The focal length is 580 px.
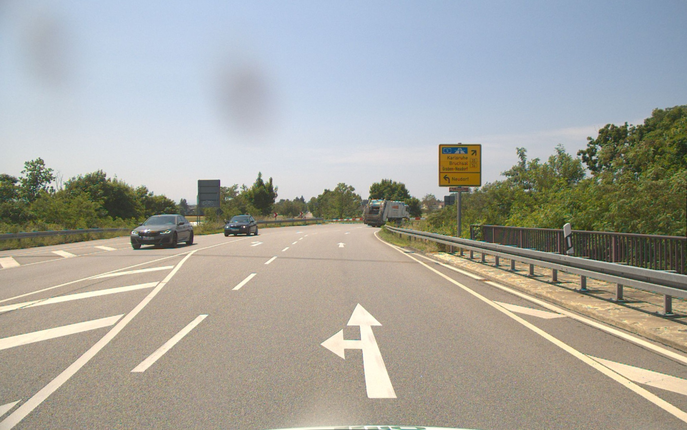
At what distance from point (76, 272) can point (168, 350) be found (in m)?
10.0

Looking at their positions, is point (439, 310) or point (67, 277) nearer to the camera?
point (439, 310)

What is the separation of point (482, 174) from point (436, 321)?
1671cm

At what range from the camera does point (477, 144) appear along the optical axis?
24384 mm

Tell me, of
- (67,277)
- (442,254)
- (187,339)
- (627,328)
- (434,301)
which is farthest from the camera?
(442,254)

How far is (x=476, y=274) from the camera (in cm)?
1477

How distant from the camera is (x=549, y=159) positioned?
30.3 metres

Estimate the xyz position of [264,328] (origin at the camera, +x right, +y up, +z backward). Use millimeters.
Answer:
(-1122, -1464, -7619)

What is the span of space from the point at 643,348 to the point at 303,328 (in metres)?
4.11

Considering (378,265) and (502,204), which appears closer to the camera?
(378,265)

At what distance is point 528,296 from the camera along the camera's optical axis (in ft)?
35.8

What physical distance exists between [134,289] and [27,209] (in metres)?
37.3

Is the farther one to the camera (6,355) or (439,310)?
(439,310)

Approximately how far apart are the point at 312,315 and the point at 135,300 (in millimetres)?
3545

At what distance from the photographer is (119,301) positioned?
9.61 m

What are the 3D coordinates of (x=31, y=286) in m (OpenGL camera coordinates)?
(-6.57, -1.49, -11.95)

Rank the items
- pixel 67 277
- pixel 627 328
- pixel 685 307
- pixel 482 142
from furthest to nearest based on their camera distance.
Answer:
pixel 482 142, pixel 67 277, pixel 685 307, pixel 627 328

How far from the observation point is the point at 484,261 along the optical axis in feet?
57.7

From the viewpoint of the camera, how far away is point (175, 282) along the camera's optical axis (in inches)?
483

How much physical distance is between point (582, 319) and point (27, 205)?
42.9 meters

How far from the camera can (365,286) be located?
1213cm

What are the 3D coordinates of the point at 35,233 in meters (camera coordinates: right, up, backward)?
(-21.00, -1.41, -38.68)

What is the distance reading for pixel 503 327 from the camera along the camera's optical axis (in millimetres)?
7823
